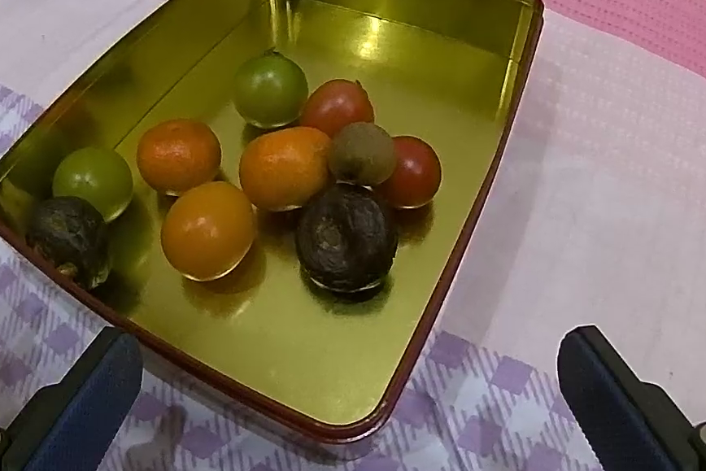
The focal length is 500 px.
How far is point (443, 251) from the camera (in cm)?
20.1
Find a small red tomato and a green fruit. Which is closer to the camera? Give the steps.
Small red tomato: pixel (415, 180), depth ~ 19.8 cm
Green fruit: pixel (270, 89), depth ~ 22.3 cm
Comparison: 19.8 < 22.3
Closer to the camera: small red tomato
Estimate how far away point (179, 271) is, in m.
0.18
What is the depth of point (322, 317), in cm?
18.4
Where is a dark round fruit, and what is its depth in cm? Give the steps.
Location: (346, 240)
Opposite edges: (332, 290), (361, 187)
Span in the image = sqrt((361 - 332)**2 + (290 - 187)**2) = 107 px
Real span ~ 3.9 cm
Depth = focal length * real span / span in the image = 500 * 3.9 / 107 = 18.2 cm
